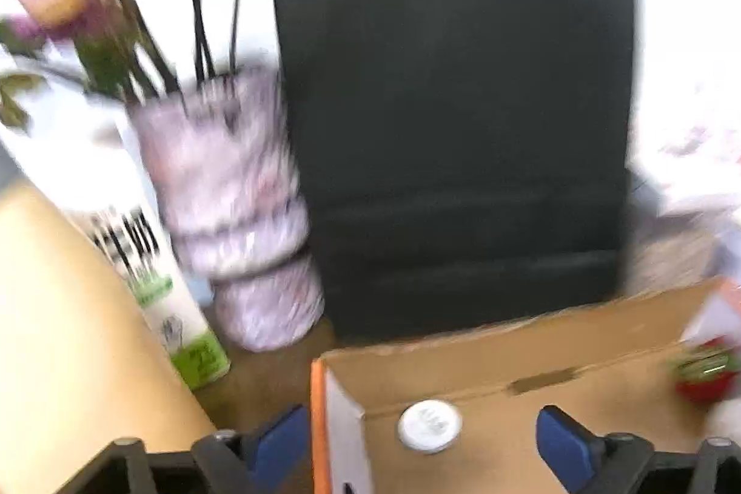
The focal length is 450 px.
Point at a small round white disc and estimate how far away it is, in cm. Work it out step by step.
Position in the image: (430, 425)
Opposite edges: (396, 426), (462, 426)
Apparent size = 462 − 396 = 66 px
Real size ≈ 4.6 cm
Distance = focal length × real size / apparent size = 450 × 4.6 / 66 = 31.4 cm
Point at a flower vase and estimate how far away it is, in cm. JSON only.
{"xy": [230, 208], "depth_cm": 29.6}
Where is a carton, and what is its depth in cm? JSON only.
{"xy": [151, 281], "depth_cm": 29.3}
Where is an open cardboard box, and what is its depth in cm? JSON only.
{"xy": [521, 354], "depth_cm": 31.9}
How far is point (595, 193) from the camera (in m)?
0.33
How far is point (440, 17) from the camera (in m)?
0.24
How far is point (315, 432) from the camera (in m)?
0.24
